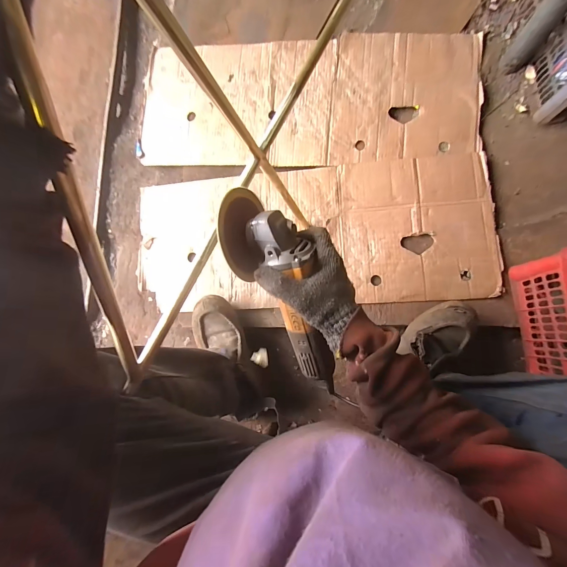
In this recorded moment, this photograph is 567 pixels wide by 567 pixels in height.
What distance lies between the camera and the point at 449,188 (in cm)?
62.8

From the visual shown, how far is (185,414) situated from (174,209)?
54.2 cm

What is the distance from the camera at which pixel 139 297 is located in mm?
751

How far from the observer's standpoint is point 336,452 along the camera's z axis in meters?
0.142

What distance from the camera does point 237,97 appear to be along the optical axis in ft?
2.374

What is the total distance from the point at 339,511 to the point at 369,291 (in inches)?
22.41

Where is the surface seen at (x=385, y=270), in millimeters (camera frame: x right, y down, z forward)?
(228, -28, 641)

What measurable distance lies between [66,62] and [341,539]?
4.265ft

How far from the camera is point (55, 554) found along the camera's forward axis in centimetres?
17.4

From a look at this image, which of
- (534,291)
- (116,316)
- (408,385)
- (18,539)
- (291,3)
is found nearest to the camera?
(18,539)

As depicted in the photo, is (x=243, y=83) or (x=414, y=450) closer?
(x=414, y=450)

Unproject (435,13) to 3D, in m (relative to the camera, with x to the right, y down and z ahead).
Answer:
(0.347, -0.619, 0.655)

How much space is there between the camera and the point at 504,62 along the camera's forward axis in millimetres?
637

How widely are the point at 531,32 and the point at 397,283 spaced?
534 millimetres

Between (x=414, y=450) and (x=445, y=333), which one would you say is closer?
(x=414, y=450)

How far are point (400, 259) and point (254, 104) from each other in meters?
0.522

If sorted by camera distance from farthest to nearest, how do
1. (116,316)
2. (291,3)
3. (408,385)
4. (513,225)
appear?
(291,3) → (513,225) → (408,385) → (116,316)

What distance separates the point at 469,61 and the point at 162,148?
2.482 feet

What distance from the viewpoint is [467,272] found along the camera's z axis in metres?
0.620

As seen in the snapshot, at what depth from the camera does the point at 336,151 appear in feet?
2.235

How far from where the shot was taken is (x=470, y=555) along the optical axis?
8.5 cm

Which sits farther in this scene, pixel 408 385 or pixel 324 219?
pixel 324 219

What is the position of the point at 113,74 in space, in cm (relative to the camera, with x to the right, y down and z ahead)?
(-47.6, -58.6, 80.2)
